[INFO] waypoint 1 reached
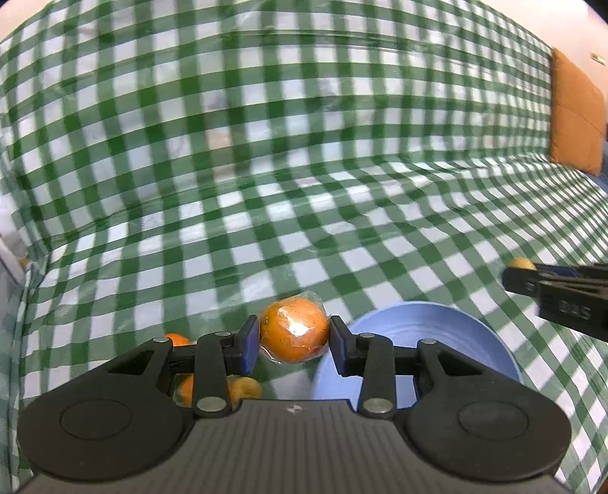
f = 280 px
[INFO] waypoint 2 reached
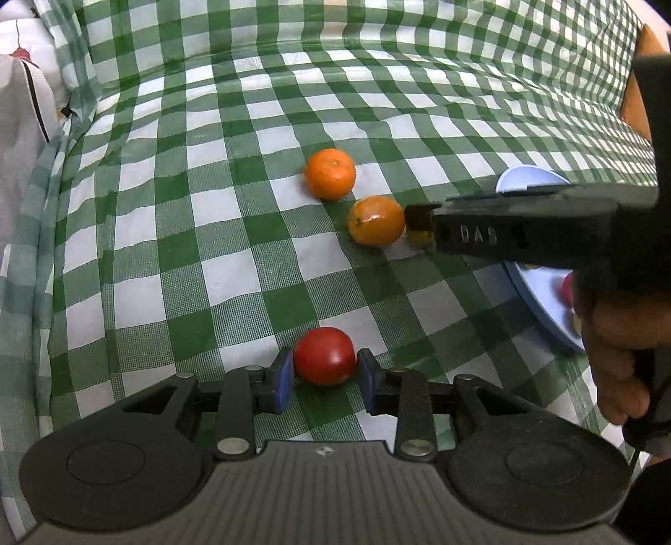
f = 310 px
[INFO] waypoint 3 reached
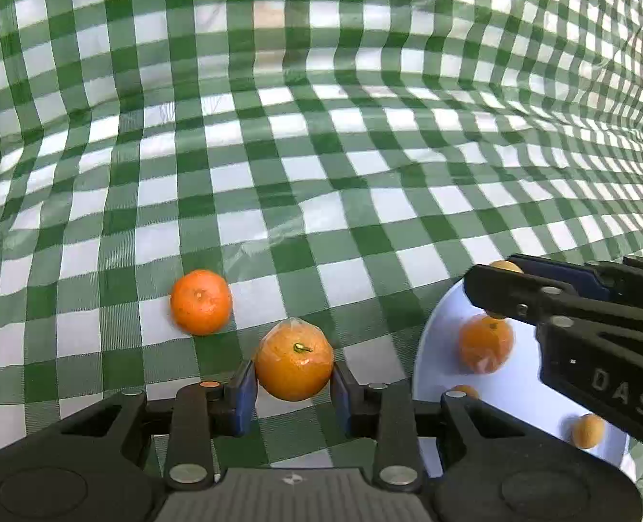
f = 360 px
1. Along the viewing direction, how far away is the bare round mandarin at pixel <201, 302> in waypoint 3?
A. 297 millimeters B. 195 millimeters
B
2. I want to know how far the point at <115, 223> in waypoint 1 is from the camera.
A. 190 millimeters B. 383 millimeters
B
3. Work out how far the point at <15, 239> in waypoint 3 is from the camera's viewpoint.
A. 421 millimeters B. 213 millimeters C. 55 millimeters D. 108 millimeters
B
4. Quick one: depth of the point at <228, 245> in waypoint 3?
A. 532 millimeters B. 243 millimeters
B
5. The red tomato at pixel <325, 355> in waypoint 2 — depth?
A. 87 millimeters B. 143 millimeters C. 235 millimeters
B
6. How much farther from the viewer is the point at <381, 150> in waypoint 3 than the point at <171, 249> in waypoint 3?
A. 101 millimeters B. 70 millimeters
A
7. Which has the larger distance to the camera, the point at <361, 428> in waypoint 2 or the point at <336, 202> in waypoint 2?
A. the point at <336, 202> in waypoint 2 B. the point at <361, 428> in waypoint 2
A
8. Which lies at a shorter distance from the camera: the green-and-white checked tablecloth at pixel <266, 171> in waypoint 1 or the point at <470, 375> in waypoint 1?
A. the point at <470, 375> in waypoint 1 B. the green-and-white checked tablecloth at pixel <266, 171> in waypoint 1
A
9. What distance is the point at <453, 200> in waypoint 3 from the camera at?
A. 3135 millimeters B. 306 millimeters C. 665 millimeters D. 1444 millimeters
B
